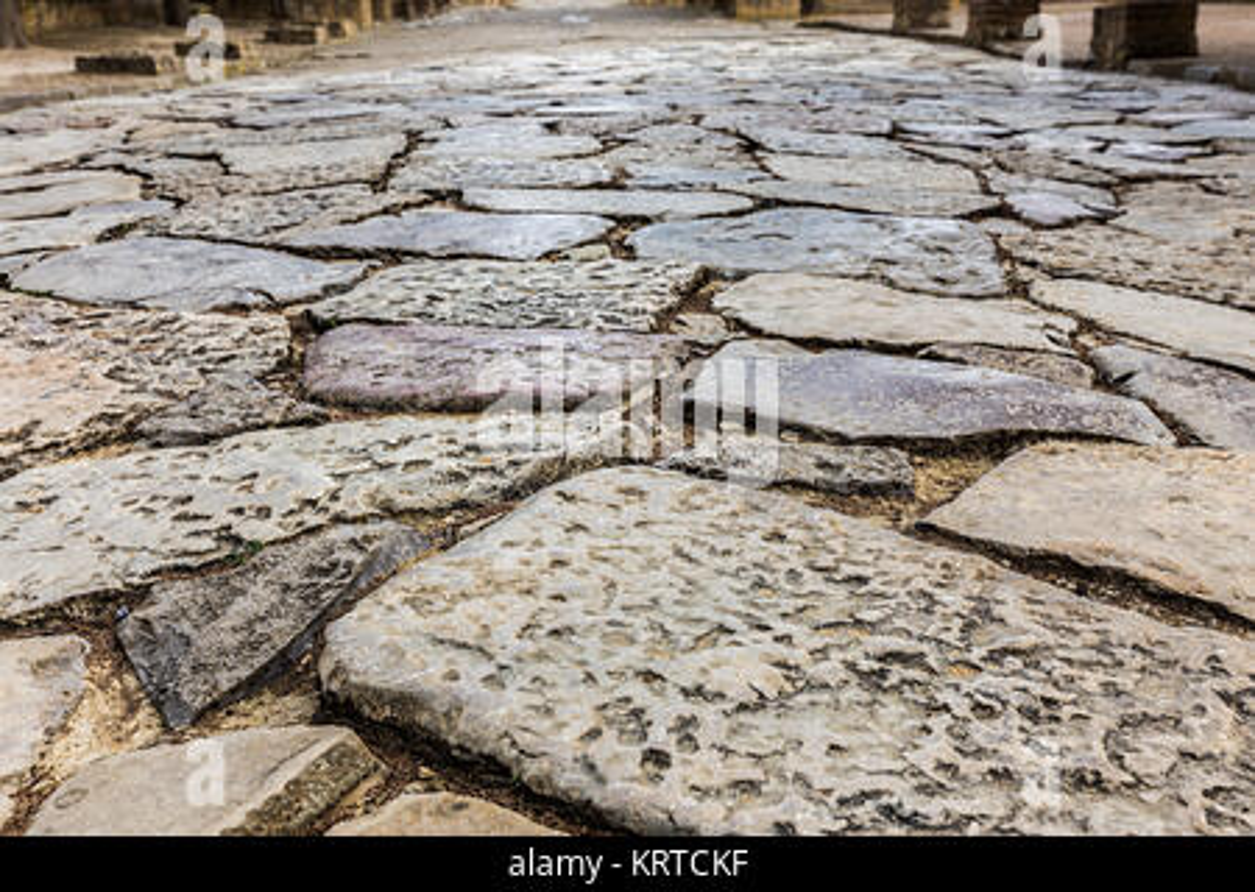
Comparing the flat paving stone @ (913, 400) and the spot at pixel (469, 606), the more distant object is the flat paving stone @ (913, 400).
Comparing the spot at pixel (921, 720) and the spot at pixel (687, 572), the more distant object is the spot at pixel (687, 572).
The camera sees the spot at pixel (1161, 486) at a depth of 1.68 m.
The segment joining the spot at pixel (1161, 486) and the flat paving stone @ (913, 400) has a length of 0.38 m.
